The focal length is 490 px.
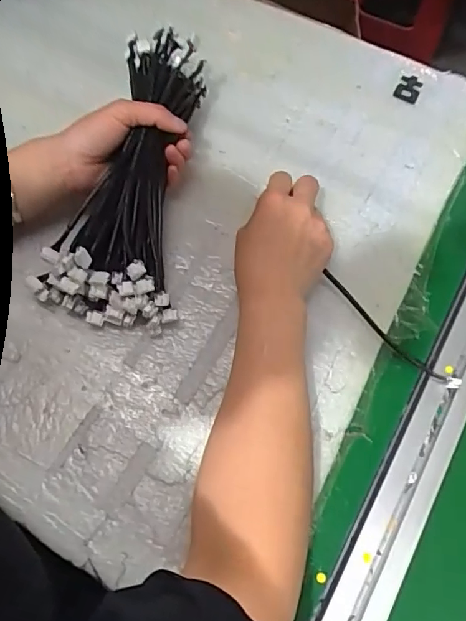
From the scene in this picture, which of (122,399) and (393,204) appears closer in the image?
(122,399)

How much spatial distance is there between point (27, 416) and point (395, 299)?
32.0 cm

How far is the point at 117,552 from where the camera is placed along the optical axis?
34.7 cm

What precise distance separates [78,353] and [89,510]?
0.396 feet

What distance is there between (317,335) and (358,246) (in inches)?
4.05

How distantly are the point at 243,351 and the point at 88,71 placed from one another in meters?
0.357

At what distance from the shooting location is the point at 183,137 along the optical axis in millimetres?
428

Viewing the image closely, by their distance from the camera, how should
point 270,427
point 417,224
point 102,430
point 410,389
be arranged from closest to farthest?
point 270,427 < point 102,430 < point 410,389 < point 417,224

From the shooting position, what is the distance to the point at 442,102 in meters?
0.543

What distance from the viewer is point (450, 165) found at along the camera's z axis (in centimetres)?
50.2

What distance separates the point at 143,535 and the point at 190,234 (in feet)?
0.827

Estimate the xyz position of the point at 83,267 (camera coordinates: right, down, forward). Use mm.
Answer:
(-113, -32, 374)

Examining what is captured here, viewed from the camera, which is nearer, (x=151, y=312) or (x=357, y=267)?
(x=151, y=312)

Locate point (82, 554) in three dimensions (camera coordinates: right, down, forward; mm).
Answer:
(-106, 171, 347)

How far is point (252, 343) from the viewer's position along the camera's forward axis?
0.367 meters

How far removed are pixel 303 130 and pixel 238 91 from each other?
81mm

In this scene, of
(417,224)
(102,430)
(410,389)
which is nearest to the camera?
(102,430)

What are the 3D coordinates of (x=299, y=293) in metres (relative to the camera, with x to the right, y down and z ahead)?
(0.051, -0.013, 0.373)

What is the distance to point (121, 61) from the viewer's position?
51.7 centimetres

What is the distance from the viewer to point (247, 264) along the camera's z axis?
0.393m

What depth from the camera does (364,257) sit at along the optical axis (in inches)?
17.76

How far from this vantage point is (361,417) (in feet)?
1.302
